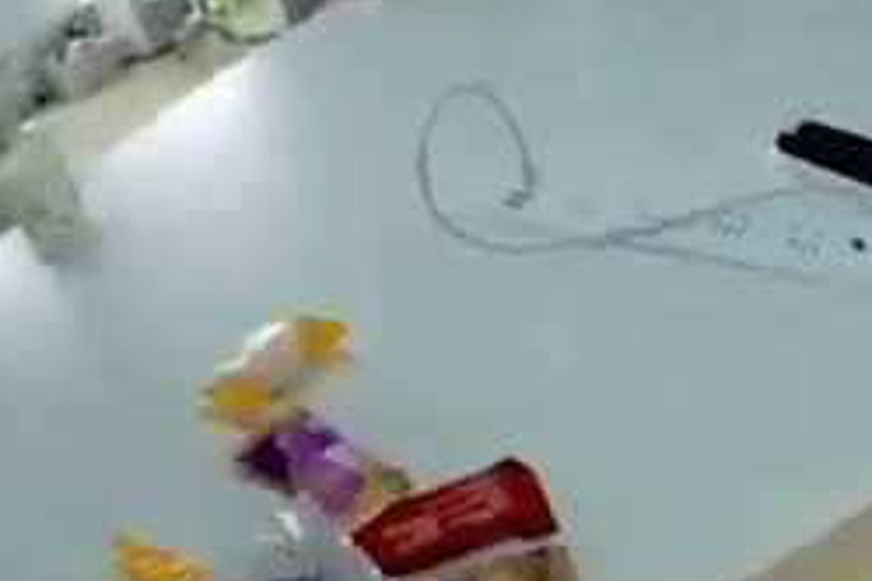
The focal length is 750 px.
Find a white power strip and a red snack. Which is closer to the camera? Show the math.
White power strip: pixel (828, 243), depth ≈ 33.5 cm
Red snack: pixel (495, 505), depth ≈ 26.7 cm
Comparison: 26.7 < 33.5
Closer to the camera: red snack
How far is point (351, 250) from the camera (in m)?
0.45
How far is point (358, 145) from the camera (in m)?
0.56
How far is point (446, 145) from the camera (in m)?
0.52
